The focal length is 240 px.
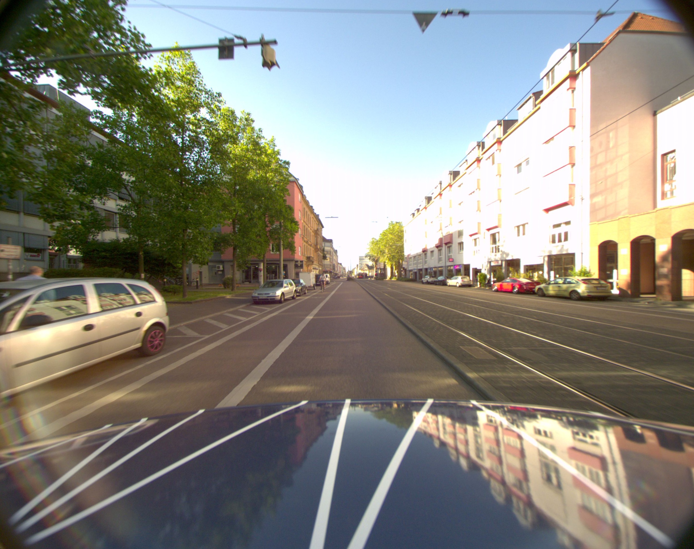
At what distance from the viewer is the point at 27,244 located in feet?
58.4

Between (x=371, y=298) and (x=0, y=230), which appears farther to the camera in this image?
(x=0, y=230)

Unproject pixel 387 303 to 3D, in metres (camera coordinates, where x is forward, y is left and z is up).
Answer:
(11.46, -1.82, -1.23)

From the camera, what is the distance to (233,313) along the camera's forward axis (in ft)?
37.7

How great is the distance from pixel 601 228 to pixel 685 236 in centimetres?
401

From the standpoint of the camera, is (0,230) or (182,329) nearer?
(182,329)

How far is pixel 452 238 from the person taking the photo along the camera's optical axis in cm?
3847

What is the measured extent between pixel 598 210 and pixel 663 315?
11.5 m

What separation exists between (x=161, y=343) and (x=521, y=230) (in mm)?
30239

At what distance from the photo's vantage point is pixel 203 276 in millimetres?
34795

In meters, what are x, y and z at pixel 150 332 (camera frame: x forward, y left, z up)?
(5.21, 4.22, -1.18)

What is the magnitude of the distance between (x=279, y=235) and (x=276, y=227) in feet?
4.07

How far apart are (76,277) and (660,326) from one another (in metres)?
24.4

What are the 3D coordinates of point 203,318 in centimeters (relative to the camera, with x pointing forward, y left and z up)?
(996, 590, -169)

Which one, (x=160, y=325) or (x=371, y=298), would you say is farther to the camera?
(x=371, y=298)

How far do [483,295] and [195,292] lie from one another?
2254 cm

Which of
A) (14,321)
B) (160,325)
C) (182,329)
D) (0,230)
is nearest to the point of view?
(14,321)

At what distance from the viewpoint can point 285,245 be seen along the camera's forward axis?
26.8 m

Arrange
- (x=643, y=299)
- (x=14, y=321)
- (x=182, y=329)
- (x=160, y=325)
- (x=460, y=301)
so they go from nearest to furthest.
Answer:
(x=14, y=321)
(x=160, y=325)
(x=182, y=329)
(x=460, y=301)
(x=643, y=299)

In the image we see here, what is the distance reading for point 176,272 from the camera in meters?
21.3

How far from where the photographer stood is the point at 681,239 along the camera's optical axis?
49.7 ft

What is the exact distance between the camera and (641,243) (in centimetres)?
1665

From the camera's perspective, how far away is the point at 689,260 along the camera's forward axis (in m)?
14.8
